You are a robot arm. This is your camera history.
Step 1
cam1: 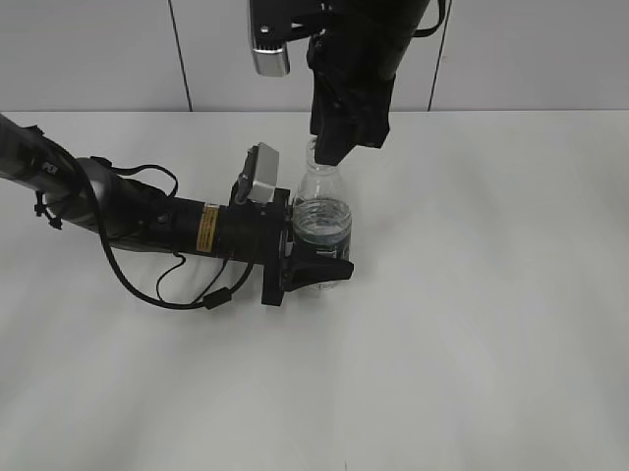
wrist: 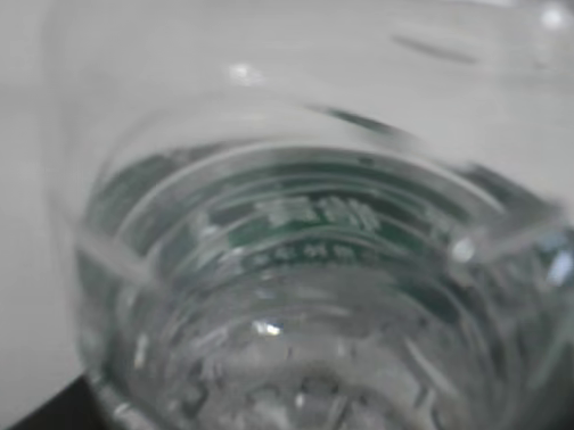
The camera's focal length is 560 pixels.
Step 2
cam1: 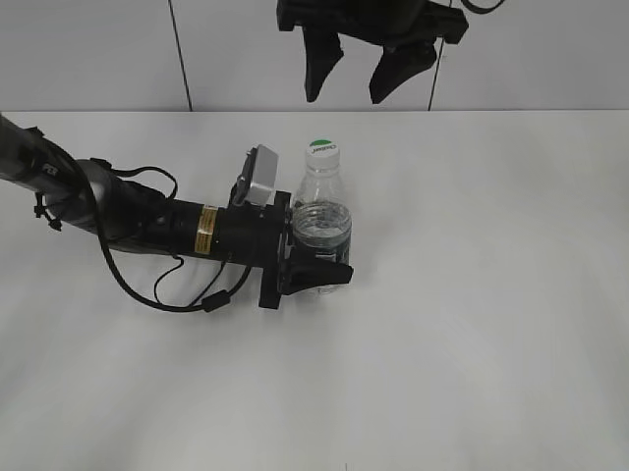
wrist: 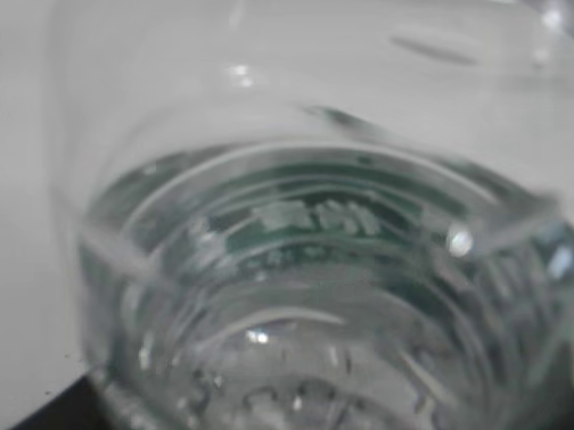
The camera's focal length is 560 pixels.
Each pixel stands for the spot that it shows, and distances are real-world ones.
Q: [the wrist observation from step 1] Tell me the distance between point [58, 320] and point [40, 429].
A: Close to 10.1 centimetres.
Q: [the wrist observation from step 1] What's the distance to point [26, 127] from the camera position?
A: Depth: 25.8 centimetres.
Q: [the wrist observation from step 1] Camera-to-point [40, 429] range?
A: Somewhere near 7.7 centimetres.
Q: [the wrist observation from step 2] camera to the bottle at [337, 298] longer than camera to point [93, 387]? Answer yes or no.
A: Yes
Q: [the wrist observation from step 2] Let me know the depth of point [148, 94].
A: 31.3 centimetres or so.
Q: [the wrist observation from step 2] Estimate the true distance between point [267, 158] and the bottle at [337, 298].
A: Approximately 9.8 centimetres.
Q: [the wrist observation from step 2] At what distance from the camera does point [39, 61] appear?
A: Point [39, 61] sits about 33.3 centimetres away.
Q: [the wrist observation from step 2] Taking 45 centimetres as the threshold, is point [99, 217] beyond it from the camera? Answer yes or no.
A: No
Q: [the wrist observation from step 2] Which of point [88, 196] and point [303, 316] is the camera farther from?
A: Point [88, 196] is farther.
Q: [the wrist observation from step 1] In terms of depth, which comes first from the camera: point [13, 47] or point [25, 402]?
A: Closer: point [25, 402]
